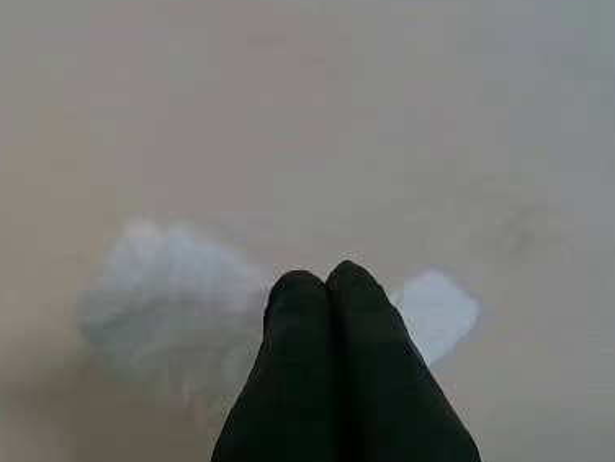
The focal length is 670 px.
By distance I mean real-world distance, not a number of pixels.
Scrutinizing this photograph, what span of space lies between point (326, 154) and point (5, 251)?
0.120m

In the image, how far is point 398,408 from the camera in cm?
7.0

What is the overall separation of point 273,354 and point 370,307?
0.048 feet

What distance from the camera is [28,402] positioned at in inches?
8.32

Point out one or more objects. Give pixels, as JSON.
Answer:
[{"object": "crumpled white tissue", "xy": [172, 313]}]

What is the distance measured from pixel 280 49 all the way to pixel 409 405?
0.708ft

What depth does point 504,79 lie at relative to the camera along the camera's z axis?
26.5 centimetres

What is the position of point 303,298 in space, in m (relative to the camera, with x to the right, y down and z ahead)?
(-0.001, 0.009, 0.092)

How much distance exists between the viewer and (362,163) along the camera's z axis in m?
0.248

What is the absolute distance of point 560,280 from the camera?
0.236 metres

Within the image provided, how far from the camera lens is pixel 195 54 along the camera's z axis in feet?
0.860

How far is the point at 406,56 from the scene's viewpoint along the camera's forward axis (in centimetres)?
26.7

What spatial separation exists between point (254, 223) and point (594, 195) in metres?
0.125

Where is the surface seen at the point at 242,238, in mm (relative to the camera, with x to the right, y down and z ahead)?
(-23, 2, 233)

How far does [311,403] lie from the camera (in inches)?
2.80
